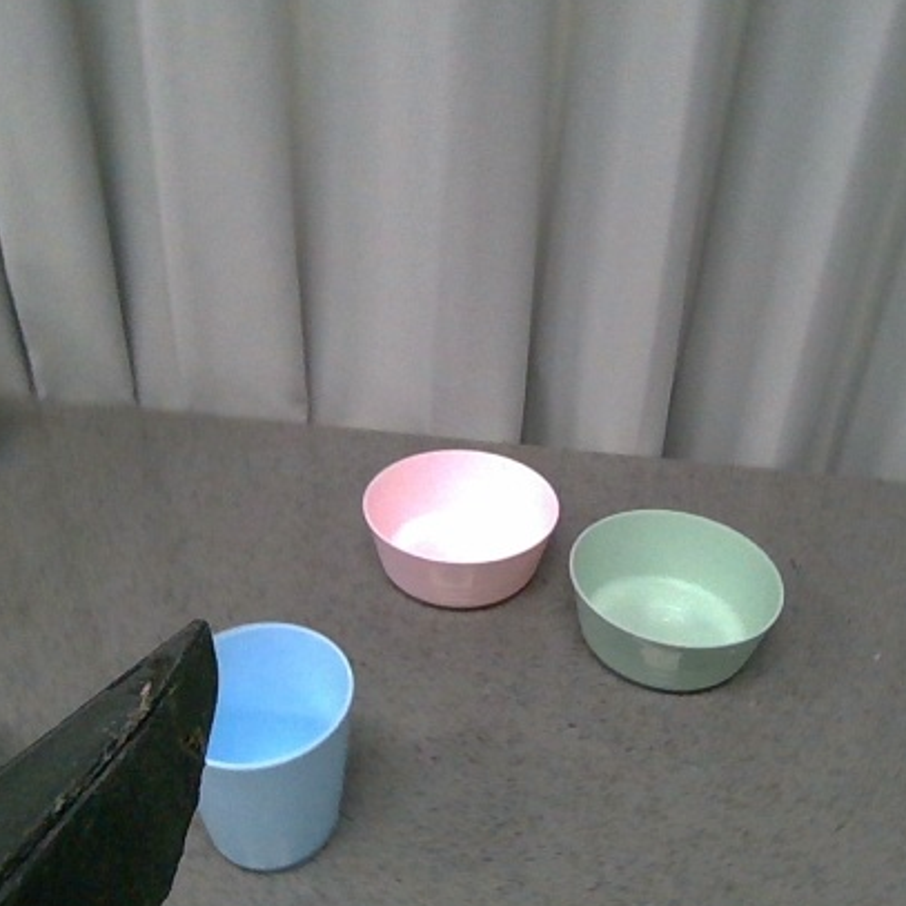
<question>Is the measured width of the pink bowl at x=461, y=519 below 300 mm? Reply YES or NO.</question>
<answer>YES</answer>
<question>With the gripper camera fixed, should the cup be shifted right or left to centre it horizontally?</question>
<answer>Right</answer>
<question>Destination is the cup. Moving the pink bowl at x=461, y=519 there: closer to the camera or farther from the camera?</question>
<answer>Closer</answer>
<question>Horizontal direction for moving the pink bowl at x=461, y=519 to the cup? (left/right)</question>
<answer>Left</answer>
